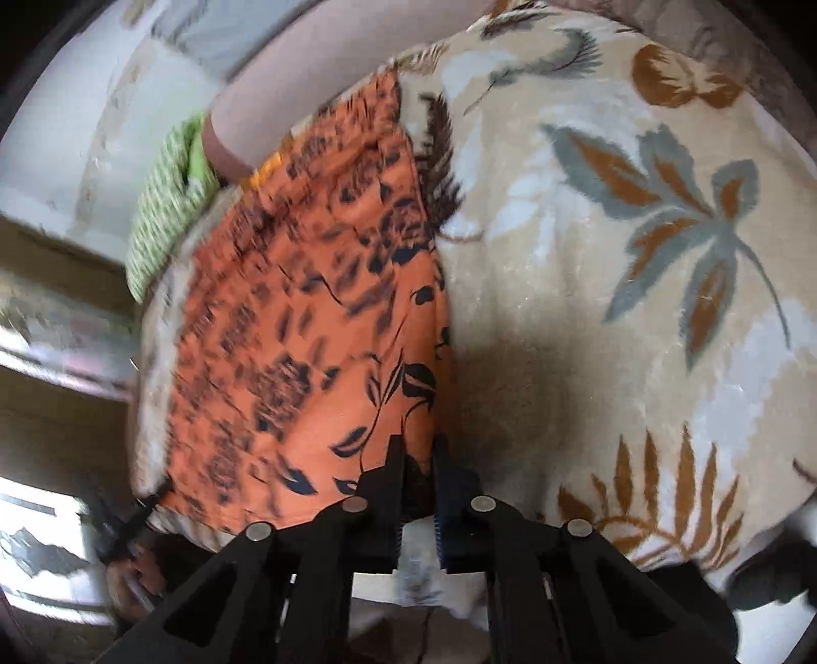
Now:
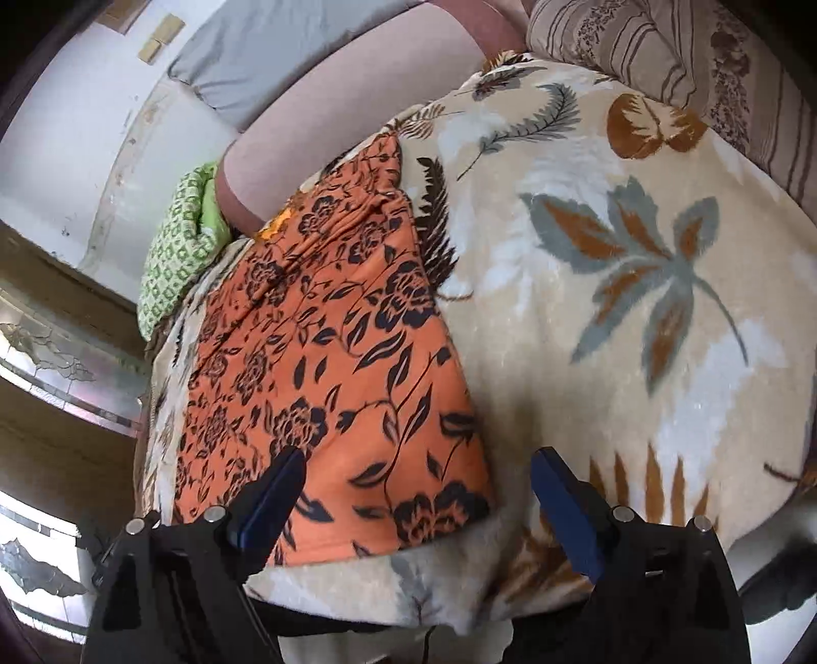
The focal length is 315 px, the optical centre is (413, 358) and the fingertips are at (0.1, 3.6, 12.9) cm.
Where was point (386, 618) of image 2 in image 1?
[379, 597]
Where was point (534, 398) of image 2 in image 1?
[558, 361]
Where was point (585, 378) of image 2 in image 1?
[619, 342]
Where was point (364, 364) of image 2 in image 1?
[352, 313]
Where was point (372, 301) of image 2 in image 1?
[364, 242]
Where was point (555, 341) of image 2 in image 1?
[584, 295]
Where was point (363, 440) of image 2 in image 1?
[346, 400]
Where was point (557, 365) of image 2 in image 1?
[587, 324]
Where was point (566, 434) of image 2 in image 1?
[594, 406]
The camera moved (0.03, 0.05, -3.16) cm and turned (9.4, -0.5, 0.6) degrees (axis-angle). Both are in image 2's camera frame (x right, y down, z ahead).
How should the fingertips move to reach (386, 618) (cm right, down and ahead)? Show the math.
Match in image 1: (379, 597)
Lens distortion: too large to triangulate
Estimated depth ~ 15.2 cm
Right of the camera ~ -1.8 cm
Down from the camera ~ 16.8 cm
Offset = (right, down, depth) - fingertips = (-1.8, 16.8, 15.2) - (0.1, 3.6, 12.9) = (-1.9, 13.2, 2.3) cm
Between the fingers? no
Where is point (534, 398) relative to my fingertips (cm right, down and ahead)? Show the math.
Match in image 1: (558, 361)
Lens distortion: small
Corrected for the turn = (558, 361) rotated by (-9.4, 0.5, -0.6) degrees = (564, 412)
Disparity in x = 564 - 534 = 30 px
Pixels from centre = 564 - 413 = 151 px
Depth = (focal length * move right - pixels from centre * move ahead) / disparity = (315 * 0.03 - 151 * (-3.16)) / 30 = (9.45 - (-477.16)) / 30 = 486.61 / 30 = 16.2 cm
Right of the camera ~ 6.6 cm
Down from the camera ~ 2.2 cm
Offset = (right, down, depth) - fingertips = (6.6, 2.2, 16.2) - (0.1, 3.6, 12.9) = (6.5, -1.4, 3.3) cm
Between the fingers? no
